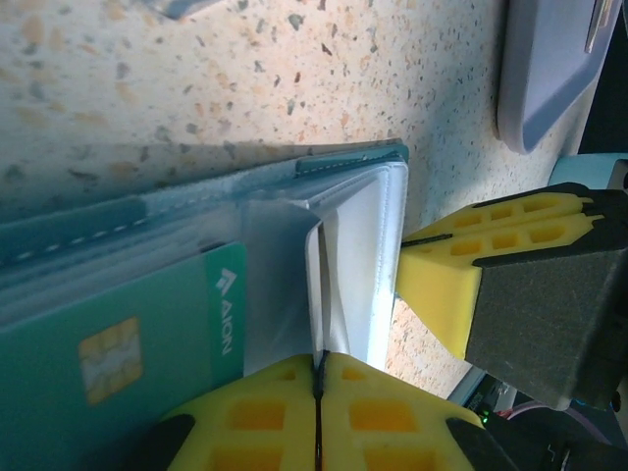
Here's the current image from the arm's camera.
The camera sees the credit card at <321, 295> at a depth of 9.2 cm.
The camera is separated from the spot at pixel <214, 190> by 8.0 cm.
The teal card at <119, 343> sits 5.6 cm from the camera.
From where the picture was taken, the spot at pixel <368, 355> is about 14.5 cm away.
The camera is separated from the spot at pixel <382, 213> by 12.5 cm.
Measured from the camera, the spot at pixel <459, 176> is 18.4 cm away.
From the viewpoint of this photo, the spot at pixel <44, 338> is 4.8 cm away.
